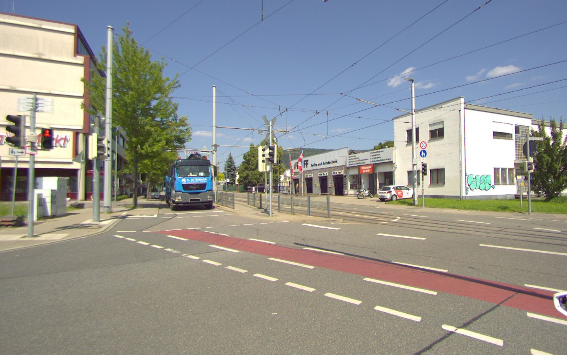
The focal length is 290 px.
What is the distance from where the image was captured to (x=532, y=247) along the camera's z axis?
22.1ft

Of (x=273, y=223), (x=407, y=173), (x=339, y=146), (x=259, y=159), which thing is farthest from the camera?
(x=339, y=146)

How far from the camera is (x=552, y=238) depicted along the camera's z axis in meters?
7.98

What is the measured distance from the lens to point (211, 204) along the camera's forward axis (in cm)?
2024

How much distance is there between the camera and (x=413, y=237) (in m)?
8.09

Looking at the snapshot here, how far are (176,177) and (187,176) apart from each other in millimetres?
571

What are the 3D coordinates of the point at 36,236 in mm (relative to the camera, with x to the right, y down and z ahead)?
(-6383, 1402, 7460)

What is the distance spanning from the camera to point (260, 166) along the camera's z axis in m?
17.1

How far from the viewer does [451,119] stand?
1036 inches

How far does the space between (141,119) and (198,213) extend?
742 centimetres

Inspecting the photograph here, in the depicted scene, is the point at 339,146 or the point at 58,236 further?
the point at 339,146

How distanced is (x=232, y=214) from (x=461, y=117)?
2285 centimetres

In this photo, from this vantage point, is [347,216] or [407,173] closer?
[347,216]

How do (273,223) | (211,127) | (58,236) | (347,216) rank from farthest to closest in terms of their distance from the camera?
(211,127) → (347,216) → (273,223) → (58,236)

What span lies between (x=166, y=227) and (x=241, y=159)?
7024cm

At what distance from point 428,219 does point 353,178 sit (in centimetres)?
2851

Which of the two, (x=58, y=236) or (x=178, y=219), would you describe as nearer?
(x=58, y=236)

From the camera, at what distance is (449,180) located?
1042 inches

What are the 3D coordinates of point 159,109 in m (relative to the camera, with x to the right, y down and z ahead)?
(-8.00, -4.24, 18.44)

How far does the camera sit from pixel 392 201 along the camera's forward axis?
25.0m

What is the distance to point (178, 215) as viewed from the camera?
43.1 feet

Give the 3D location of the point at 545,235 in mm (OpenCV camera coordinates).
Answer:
(7495, 1546, 8387)

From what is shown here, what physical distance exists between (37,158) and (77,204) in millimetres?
19125
